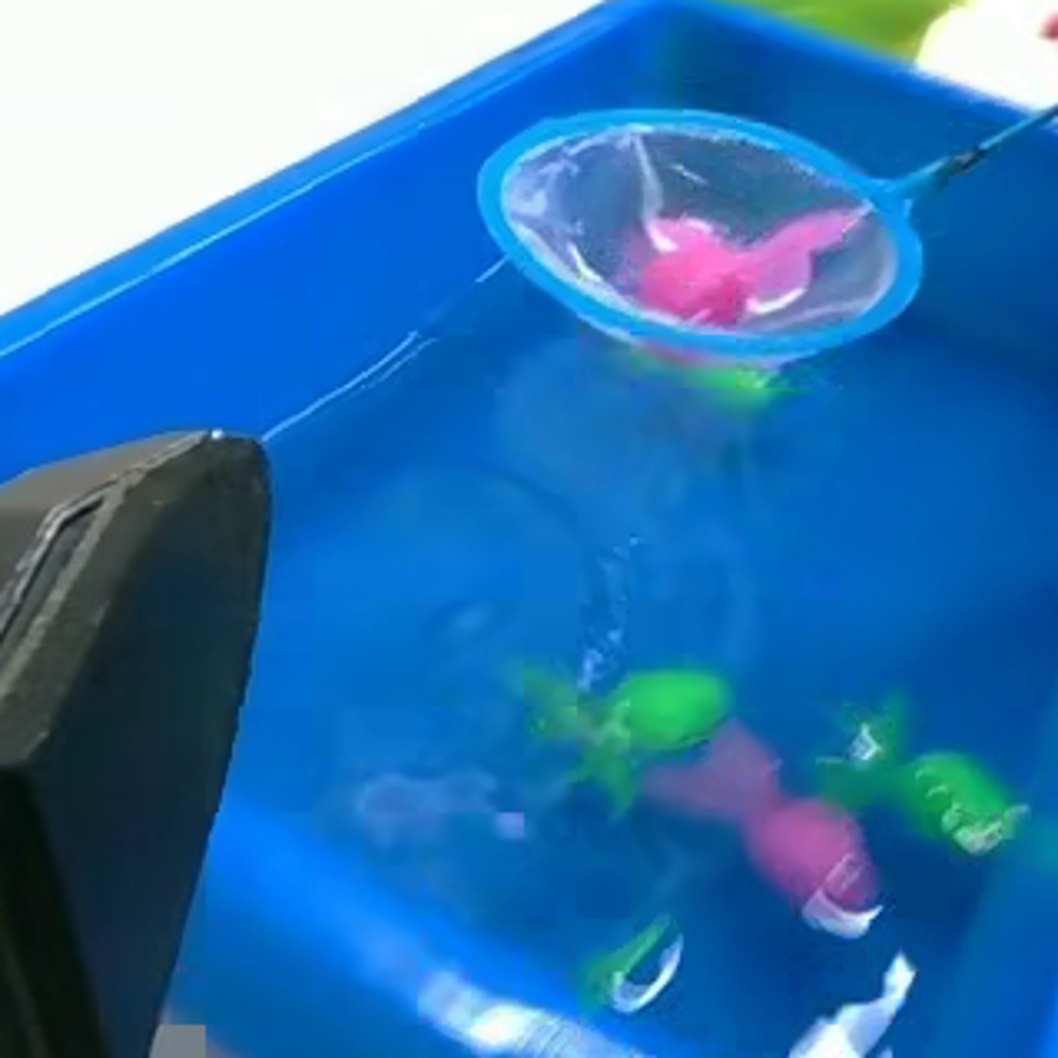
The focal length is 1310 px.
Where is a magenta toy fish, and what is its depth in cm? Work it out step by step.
Pixel: (804, 844)
Opposite edges: (694, 760), (874, 900)
Span in the image = sqrt((874 - 694)^2 + (900 - 760)^2) = 228 px
True span: about 3.8 cm
Depth = focal length * true span / span in the image = 1310 * 3.8 / 228 = 21.8 cm
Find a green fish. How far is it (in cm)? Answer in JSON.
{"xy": [664, 711], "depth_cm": 23.2}
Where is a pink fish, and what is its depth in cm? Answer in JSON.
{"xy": [721, 273], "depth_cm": 26.1}
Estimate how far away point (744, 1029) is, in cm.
19.1
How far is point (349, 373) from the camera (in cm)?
28.6
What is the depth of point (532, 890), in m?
0.206
